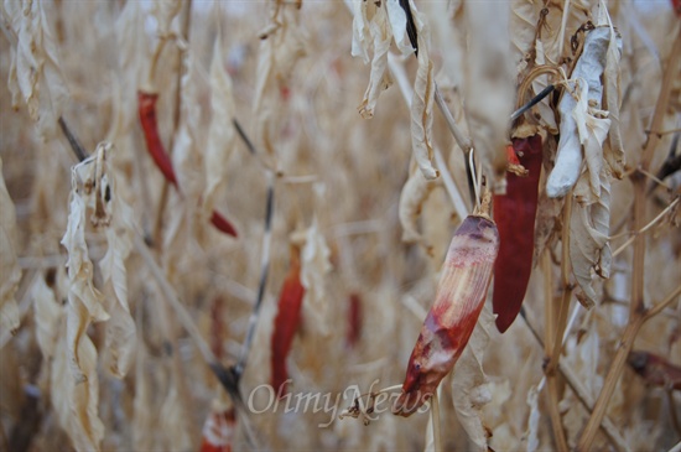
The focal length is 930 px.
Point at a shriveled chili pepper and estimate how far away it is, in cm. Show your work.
Location: (452, 308)
Edges: (407, 415), (489, 197)
Apparent span = √((489 - 407)² + (415 - 197)²) = 233 px
Actual span ≈ 8.7 cm
Distance = focal length × actual span / apparent span = 930 × 8.7 / 233 = 34.7 cm
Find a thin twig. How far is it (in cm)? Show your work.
Location: (263, 278)
Edges: (238, 379), (273, 173)
Apparent span = √((273 - 238)² + (379 - 173)²) = 209 px
Actual span ≈ 11.8 cm
Distance = focal length × actual span / apparent span = 930 × 11.8 / 209 = 52.5 cm
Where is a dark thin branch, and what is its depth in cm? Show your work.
Location: (73, 141)
Edges: (60, 117), (84, 159)
Apparent span = √((84 - 60)² + (159 - 117)²) = 48 px
Actual span ≈ 2.4 cm
Distance = focal length × actual span / apparent span = 930 × 2.4 / 48 = 46.5 cm
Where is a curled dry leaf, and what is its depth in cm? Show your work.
Location: (119, 280)
Edges: (109, 166), (121, 377)
Apparent span = √((121 - 109)² + (377 - 166)²) = 211 px
Actual span ≈ 9.9 cm
Distance = focal length × actual span / apparent span = 930 × 9.9 / 211 = 43.6 cm
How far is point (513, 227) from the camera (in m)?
0.380
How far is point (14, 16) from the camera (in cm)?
43.7
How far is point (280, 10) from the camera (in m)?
0.493
